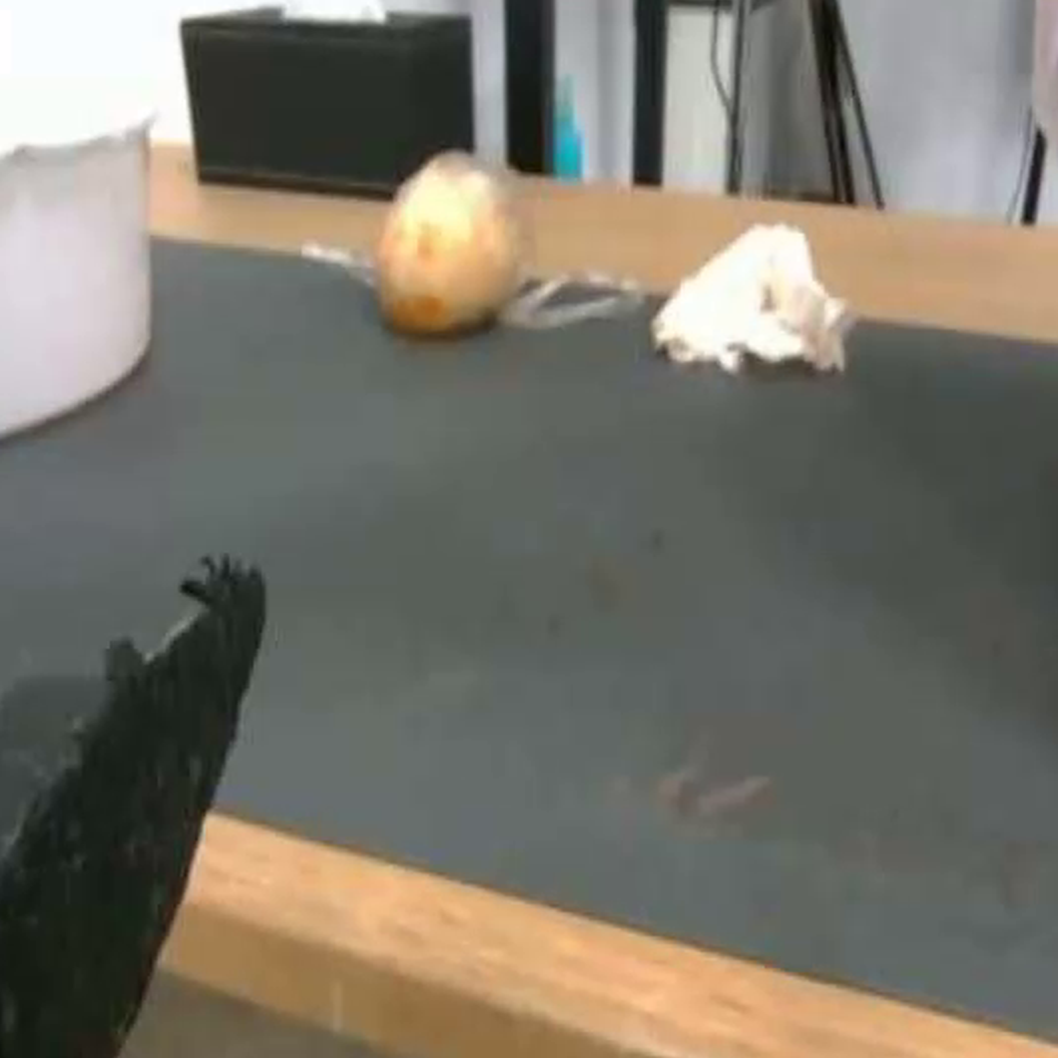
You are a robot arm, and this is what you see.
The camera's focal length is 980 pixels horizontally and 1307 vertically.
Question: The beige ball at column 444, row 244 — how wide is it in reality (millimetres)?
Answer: Approx. 78mm

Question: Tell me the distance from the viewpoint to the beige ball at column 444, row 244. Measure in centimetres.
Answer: Approx. 50.7cm

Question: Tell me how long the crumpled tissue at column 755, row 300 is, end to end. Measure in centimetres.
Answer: Approx. 8.7cm

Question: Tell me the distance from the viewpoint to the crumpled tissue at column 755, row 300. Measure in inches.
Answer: Approx. 20.5in

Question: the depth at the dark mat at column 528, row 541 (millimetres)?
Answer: Approx. 364mm

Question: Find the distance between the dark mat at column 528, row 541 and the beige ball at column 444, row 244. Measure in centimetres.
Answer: Approx. 19.5cm

